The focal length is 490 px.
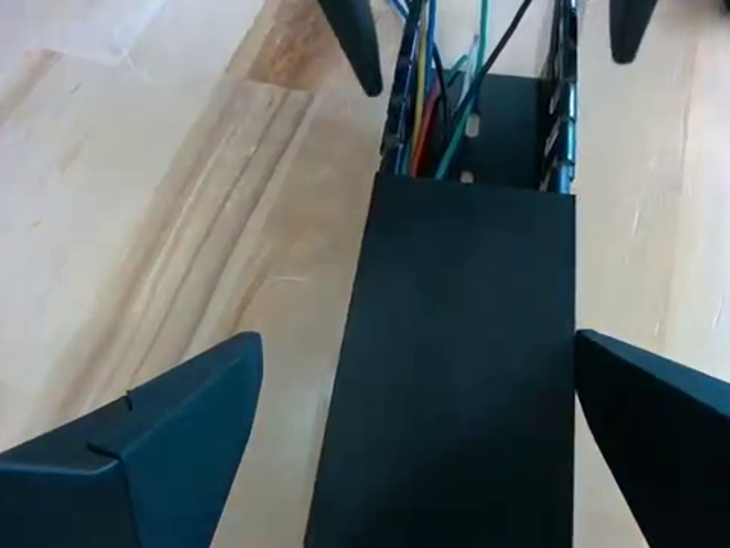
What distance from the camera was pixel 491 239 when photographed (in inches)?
4.22

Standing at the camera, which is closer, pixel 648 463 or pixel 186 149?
pixel 648 463

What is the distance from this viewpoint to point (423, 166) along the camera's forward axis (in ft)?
0.423

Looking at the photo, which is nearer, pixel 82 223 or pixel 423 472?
pixel 423 472

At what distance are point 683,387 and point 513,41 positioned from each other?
168 mm

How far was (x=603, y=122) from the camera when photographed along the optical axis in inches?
7.18

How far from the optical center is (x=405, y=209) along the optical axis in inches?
4.39

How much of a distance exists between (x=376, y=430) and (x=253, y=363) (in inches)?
1.10

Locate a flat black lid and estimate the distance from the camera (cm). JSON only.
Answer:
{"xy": [457, 350], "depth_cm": 9.9}

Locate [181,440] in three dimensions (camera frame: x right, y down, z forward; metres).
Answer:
(-0.026, 0.024, 0.072)

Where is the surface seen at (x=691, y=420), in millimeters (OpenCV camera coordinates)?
(48, 22, 71)

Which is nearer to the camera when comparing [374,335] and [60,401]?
[374,335]

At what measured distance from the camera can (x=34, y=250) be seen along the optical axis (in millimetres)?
184

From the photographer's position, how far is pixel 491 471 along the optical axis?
90 millimetres

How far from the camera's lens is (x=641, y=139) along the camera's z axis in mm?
178

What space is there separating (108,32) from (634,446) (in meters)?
0.253

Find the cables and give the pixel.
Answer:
[434, 92]

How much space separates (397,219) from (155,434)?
0.066m

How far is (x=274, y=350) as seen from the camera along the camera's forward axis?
160 mm
